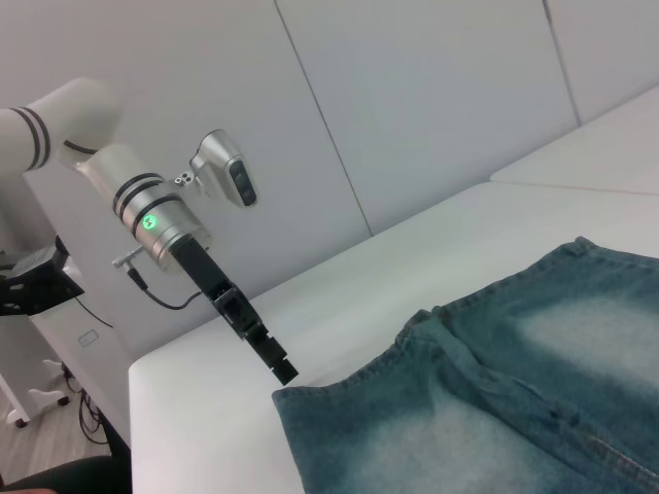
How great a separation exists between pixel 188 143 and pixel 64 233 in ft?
0.653

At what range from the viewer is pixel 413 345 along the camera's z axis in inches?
21.29

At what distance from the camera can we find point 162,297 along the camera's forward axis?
87.2 cm

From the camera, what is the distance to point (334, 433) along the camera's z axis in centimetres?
48.8

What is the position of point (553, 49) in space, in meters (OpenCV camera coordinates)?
(0.343, -0.314, 0.992)

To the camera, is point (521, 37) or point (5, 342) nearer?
point (521, 37)

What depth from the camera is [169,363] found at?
0.800 metres

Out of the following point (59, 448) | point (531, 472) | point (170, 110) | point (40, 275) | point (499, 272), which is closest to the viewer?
point (531, 472)

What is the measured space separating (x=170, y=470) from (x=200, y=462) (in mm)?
30

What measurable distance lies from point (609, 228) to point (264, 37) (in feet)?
1.686

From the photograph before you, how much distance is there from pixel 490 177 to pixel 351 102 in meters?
0.261

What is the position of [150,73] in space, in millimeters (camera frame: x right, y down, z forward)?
(-241, -229, 820)

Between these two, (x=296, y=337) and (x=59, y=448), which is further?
(x=59, y=448)

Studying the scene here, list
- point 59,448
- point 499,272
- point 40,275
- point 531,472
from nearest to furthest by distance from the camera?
point 531,472
point 499,272
point 40,275
point 59,448

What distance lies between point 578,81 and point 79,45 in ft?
2.456

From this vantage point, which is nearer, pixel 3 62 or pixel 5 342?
pixel 3 62

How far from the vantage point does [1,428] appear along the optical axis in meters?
3.120

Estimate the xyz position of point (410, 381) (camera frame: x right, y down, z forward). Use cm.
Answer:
(6.1, 10.9, 51.3)

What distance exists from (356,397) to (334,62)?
0.543 m

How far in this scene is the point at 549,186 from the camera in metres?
0.829

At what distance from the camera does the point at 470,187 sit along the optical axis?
3.280 feet

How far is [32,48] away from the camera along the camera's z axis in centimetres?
76.7

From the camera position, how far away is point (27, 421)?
10.117 feet
